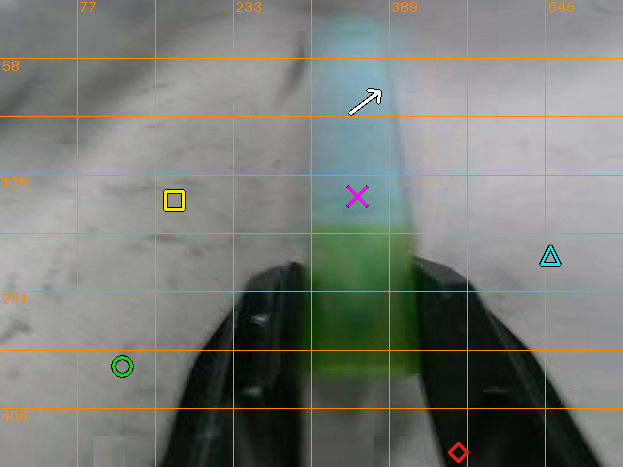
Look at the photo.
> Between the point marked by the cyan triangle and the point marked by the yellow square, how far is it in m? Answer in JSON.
{"value_m": 0.109}
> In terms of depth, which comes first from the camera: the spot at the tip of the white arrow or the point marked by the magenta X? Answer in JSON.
{"value": "point marked by the magenta X"}
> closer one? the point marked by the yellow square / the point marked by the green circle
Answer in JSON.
{"value": "point marked by the green circle"}
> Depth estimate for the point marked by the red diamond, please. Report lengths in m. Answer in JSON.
{"value_m": 0.072}
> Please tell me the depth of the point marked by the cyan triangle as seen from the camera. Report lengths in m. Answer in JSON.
{"value_m": 0.106}
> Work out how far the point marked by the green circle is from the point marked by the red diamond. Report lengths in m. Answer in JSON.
{"value_m": 0.079}
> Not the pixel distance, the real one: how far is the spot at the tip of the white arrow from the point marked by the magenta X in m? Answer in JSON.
{"value_m": 0.042}
